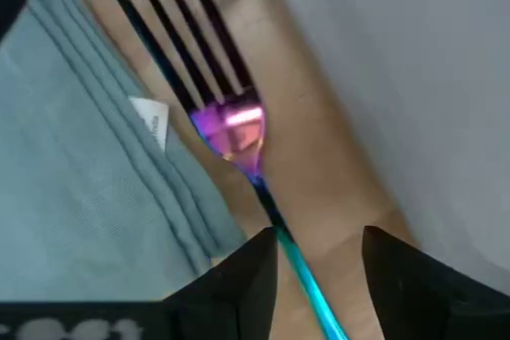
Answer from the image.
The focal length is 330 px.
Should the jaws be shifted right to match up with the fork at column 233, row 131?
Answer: No
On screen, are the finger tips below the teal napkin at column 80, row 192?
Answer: Yes.
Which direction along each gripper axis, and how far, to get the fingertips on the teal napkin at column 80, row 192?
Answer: In the tool frame, the teal napkin at column 80, row 192 is offset from the fingertips by 86 millimeters left, 14 millimeters up and 10 millimeters forward.
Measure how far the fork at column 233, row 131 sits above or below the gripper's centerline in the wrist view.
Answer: Viewed through the wrist-mounted camera, the fork at column 233, row 131 is displaced vertically from the gripper's boresight by 35 millimeters up.
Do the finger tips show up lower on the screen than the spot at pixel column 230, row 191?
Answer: Yes.
